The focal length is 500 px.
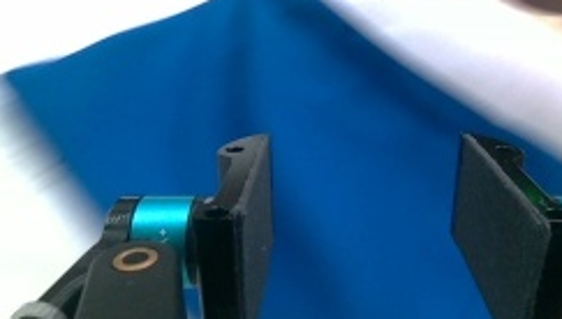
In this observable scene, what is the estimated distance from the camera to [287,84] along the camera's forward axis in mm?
249

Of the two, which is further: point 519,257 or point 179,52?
point 179,52

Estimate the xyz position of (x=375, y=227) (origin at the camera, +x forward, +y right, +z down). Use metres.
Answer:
(0.206, 0.040, 0.028)

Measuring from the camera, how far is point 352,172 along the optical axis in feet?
0.735

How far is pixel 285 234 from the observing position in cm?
19.8

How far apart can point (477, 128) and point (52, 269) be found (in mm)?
205

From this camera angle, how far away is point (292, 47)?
10.42 inches

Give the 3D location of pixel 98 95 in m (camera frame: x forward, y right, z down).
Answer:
(0.223, -0.078, -0.027)

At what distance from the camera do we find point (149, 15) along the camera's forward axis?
276 mm

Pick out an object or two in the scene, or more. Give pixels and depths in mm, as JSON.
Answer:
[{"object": "cloth", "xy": [364, 181], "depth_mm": 222}]

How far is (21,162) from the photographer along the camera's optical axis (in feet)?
0.660

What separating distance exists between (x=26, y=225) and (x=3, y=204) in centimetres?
1.3

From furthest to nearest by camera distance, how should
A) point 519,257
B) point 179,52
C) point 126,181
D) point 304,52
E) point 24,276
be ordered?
point 304,52, point 179,52, point 126,181, point 24,276, point 519,257

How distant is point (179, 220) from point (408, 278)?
0.133 meters

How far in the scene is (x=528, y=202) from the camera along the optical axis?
0.080m

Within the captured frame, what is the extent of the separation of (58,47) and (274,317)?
0.165m

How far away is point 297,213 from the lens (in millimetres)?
205

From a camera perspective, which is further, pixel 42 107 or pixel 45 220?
pixel 42 107
